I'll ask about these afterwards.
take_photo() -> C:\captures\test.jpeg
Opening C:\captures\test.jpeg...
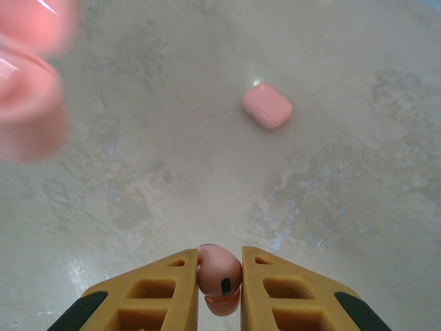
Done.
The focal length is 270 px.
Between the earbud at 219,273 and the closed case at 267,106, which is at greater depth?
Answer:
the closed case
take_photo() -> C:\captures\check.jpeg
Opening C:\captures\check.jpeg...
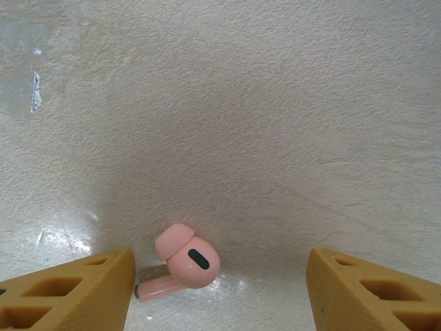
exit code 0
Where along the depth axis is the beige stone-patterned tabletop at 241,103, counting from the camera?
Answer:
0.087 m
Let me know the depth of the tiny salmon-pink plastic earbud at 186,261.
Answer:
0.084 m
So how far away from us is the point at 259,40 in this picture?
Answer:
0.083 m
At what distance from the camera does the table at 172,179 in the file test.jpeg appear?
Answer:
0.313 m
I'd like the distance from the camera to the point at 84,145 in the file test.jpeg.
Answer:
0.341 m
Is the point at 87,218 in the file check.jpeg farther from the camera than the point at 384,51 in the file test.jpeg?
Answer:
no
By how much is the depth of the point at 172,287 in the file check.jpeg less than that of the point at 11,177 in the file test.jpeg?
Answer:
0.236 m
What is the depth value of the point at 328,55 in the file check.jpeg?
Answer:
0.085 m
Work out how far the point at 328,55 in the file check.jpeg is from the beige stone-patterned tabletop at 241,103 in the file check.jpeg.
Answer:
0.031 m
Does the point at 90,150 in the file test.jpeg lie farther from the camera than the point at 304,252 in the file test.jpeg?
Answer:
yes
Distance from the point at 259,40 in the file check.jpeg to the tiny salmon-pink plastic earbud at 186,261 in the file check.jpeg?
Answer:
0.072 m
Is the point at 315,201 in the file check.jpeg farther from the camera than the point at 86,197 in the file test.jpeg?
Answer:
no
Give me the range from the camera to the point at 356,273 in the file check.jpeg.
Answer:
0.073 m
